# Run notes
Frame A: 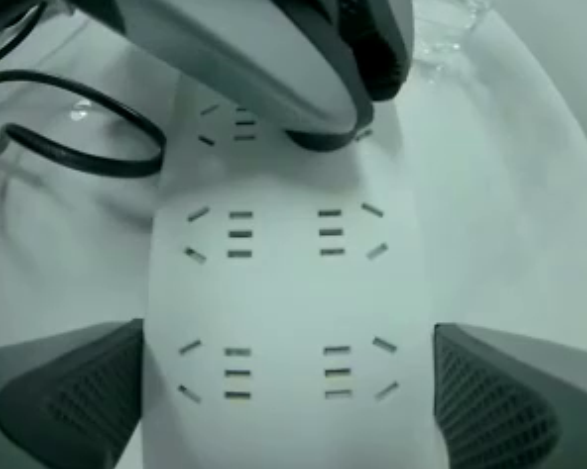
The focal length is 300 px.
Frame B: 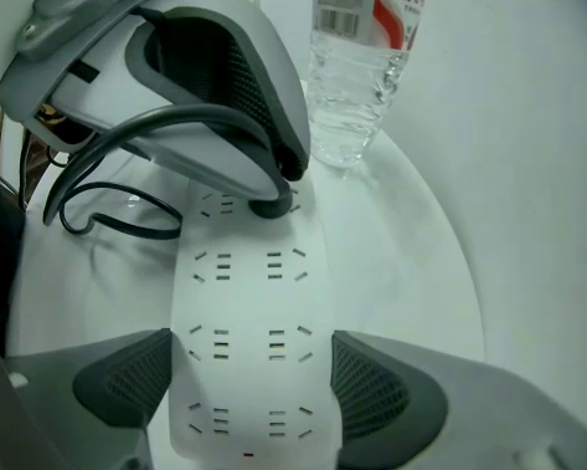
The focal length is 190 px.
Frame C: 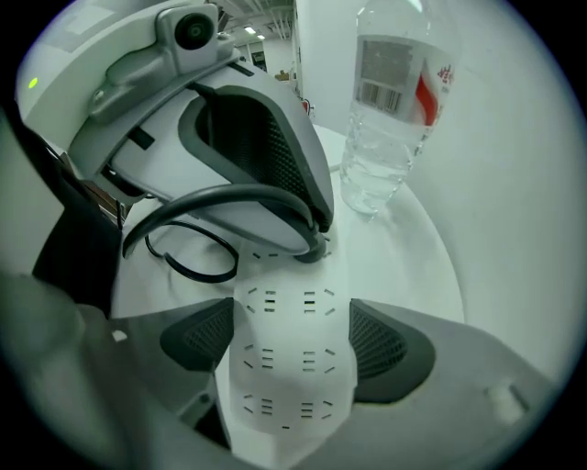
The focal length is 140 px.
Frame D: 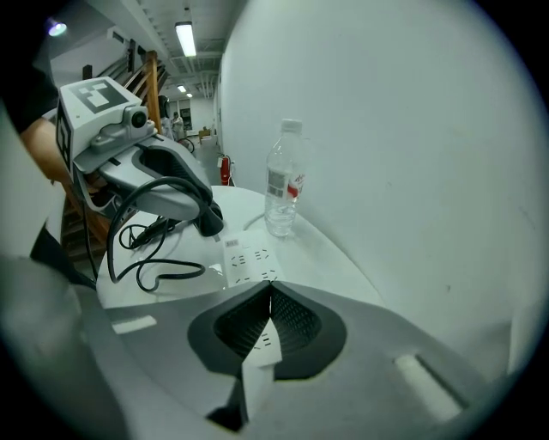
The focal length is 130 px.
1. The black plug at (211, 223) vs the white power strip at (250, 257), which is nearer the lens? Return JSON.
{"estimate": "black plug"}
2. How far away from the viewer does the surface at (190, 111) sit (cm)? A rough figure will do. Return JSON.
{"estimate_cm": 342}
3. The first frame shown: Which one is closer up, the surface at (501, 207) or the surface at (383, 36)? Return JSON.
{"estimate": "surface at (383, 36)"}
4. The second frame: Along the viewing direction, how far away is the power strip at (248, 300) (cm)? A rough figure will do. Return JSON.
{"estimate_cm": 9}
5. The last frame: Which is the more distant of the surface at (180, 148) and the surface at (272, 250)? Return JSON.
{"estimate": "surface at (272, 250)"}
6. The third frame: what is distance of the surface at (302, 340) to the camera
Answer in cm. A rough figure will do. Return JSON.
{"estimate_cm": 8}
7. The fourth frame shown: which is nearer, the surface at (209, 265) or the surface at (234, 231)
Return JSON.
{"estimate": "surface at (209, 265)"}
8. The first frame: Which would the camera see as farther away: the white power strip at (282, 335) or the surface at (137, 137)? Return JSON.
{"estimate": "surface at (137, 137)"}
